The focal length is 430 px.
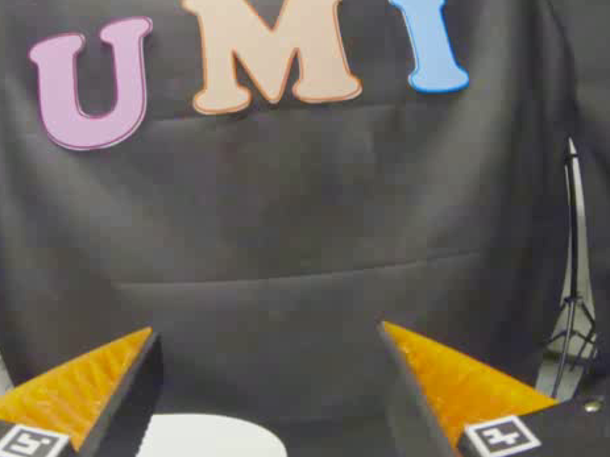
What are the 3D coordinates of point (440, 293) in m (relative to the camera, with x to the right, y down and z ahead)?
(0.293, 0.166, 0.899)

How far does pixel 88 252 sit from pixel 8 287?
0.765 feet

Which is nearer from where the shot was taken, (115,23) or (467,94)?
(115,23)

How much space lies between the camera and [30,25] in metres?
0.793

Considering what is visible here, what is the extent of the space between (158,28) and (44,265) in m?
0.656

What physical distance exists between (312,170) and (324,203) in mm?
81

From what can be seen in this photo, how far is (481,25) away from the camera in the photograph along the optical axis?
93.1cm

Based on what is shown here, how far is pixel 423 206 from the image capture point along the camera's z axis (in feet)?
2.947

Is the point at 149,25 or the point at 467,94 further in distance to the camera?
the point at 467,94

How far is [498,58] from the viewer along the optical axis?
91.6 centimetres

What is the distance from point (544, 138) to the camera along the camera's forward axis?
96.0 centimetres

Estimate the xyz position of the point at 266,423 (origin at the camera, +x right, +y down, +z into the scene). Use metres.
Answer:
(-0.073, 0.497, 0.862)

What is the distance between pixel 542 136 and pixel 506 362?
653 millimetres

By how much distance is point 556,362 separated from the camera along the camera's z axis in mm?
1024

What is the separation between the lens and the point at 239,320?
862mm

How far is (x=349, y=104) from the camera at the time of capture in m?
0.886
